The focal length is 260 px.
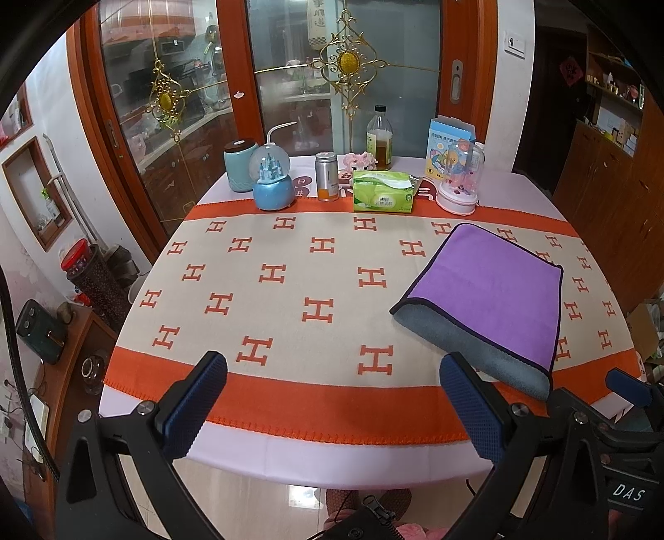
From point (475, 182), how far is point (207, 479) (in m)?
1.391

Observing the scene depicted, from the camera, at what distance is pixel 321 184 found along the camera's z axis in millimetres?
573

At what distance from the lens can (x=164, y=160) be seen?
0.883 meters

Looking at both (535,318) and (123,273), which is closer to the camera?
(535,318)

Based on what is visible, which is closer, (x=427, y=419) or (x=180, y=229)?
(x=427, y=419)

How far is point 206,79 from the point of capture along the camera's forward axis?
0.621 meters

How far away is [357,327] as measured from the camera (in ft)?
1.229

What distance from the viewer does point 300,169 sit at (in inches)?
28.93

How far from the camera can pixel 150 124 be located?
2.408ft

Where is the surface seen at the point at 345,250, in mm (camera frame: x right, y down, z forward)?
(28, -58, 483)

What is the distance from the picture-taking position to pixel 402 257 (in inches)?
18.24

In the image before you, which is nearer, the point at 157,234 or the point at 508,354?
the point at 508,354

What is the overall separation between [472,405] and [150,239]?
1.545 meters

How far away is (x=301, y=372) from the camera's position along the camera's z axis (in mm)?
332

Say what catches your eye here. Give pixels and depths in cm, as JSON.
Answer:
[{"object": "metal can", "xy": [327, 177], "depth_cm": 55.7}, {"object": "snow globe", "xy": [272, 181], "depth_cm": 54.0}, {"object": "domed ornament", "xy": [459, 179], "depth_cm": 50.4}, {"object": "bottle", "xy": [380, 139], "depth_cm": 62.8}, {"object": "blue box", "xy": [446, 137], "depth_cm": 56.9}, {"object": "green tissue pack", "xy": [384, 197], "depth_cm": 52.2}]

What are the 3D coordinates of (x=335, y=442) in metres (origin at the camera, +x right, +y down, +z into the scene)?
(0.006, 0.196, 0.268)

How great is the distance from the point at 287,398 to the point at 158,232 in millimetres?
1299

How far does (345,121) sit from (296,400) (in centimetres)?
84.7
